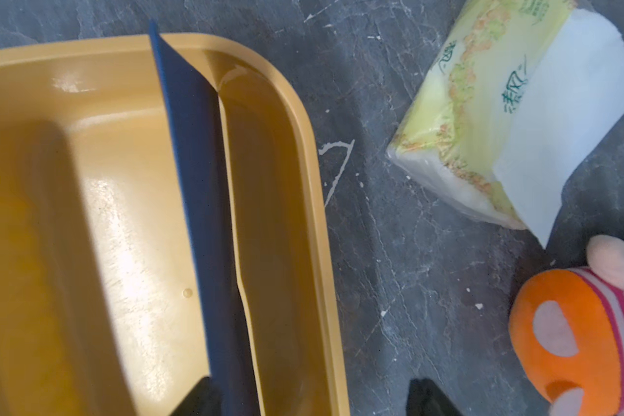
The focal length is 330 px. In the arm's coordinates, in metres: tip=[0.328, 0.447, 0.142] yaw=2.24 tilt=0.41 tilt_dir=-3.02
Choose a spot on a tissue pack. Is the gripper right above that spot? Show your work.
Tissue pack: at (479, 112)
Spot straight below the gripper: (283, 263)
Offset right in the image: about 0.104 m
Offset up in the image: about 0.088 m
Image right, in the arm's axes = (cos(yaw), sin(yaw)) = (cos(2.24), sin(2.24)) = (-0.620, 0.784)
Image up, in the arm's axes = (-sin(yaw), cos(yaw)) = (-0.784, -0.620)
Move = offset right * image right + offset up * image up = 0.104 * (-0.620, 0.784) + 0.088 * (-0.784, -0.620) = (-0.133, 0.027) m
New position = tip + move = (0.328, 0.447) + (-0.133, 0.027) = (0.195, 0.474) m
Distance to move = sqrt((-0.133)^2 + 0.027^2) = 0.136 m
Lined up (within 0.02 m)? 0.136 >= 0.02, so no
